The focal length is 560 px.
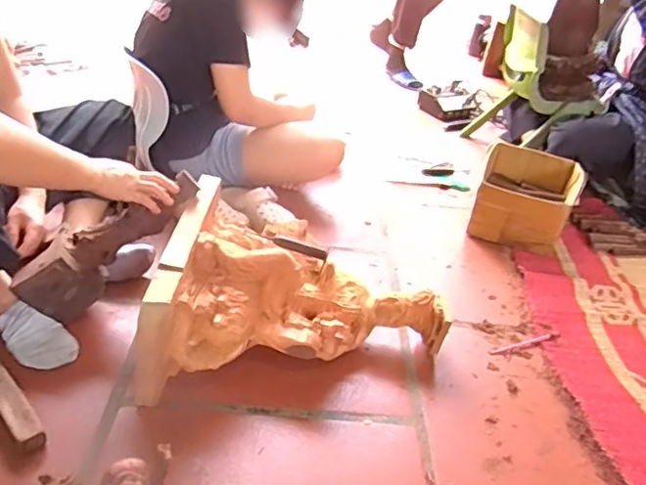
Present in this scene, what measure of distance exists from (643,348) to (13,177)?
3.940 ft

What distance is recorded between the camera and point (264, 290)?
97.9 cm

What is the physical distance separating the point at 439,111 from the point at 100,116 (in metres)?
1.284

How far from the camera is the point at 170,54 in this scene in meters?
1.401

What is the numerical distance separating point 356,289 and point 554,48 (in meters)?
1.020

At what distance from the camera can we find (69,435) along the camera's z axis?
891mm

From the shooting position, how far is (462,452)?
0.916m

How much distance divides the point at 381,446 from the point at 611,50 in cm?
151.5

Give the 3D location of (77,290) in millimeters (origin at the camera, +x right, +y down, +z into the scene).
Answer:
(-437, 86, 1001)

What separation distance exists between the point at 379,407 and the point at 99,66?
194.0cm

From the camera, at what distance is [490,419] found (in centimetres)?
97.2

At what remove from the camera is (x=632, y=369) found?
3.633 feet

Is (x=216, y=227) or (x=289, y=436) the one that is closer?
(x=289, y=436)

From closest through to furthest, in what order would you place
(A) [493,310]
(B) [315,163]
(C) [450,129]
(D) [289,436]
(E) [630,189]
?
(D) [289,436] → (A) [493,310] → (B) [315,163] → (E) [630,189] → (C) [450,129]

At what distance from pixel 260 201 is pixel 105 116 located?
1.315 feet

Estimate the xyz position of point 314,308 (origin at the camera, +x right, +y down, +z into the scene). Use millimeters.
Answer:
(-15, 120, 1024)

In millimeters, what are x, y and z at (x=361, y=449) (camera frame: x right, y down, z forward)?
(62, 332, 900)

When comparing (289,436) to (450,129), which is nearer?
(289,436)

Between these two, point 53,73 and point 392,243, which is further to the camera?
point 53,73

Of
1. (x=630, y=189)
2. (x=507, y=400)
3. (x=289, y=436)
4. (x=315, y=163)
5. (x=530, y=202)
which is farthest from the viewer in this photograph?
(x=630, y=189)

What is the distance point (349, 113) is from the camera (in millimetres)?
1990

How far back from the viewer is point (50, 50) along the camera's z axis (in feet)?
7.253

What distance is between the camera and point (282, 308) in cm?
98.9
